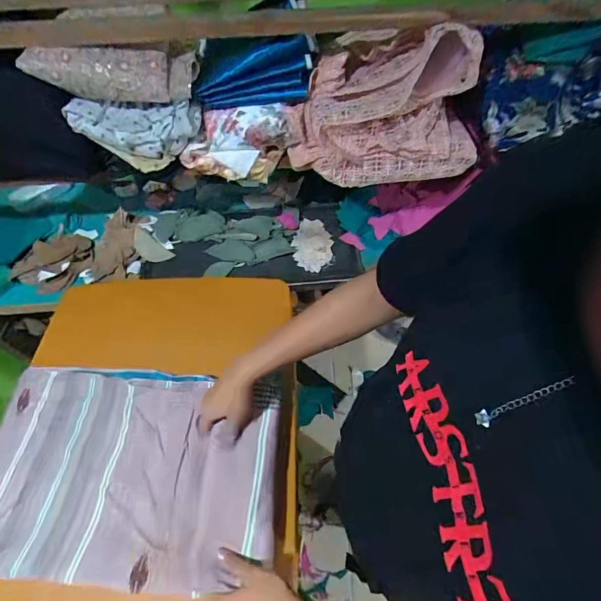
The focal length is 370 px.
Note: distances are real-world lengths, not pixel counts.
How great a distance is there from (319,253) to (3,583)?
0.762 metres

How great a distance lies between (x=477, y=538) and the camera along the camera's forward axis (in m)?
0.198

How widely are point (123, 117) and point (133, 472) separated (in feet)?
1.859

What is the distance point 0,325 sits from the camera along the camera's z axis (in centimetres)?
102.1

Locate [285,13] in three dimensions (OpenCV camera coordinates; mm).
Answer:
(-23, -448, 574)

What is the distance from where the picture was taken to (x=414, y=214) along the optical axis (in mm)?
916

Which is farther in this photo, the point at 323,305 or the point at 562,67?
the point at 562,67

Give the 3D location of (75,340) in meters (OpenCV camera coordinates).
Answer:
(-0.473, 0.083, 0.774)

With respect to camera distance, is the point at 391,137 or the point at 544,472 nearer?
the point at 544,472

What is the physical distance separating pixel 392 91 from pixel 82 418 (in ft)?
2.440

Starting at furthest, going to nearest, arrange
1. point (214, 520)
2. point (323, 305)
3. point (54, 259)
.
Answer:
point (54, 259) → point (214, 520) → point (323, 305)

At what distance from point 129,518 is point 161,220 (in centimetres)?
68.3

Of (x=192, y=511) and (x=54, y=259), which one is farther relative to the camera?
(x=54, y=259)

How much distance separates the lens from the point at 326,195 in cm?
99.8

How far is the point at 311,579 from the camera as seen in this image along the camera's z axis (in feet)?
3.457

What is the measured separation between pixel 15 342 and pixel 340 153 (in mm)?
1092

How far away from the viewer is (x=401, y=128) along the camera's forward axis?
632 millimetres

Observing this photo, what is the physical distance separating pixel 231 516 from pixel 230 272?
1.724ft

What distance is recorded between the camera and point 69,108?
599 millimetres

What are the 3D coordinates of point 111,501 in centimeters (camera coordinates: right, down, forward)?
(-27.5, 29.2, 53.6)

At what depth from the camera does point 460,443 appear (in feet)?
0.747

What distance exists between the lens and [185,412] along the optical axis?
23.75 inches

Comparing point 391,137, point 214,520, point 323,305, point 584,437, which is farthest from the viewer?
point 391,137
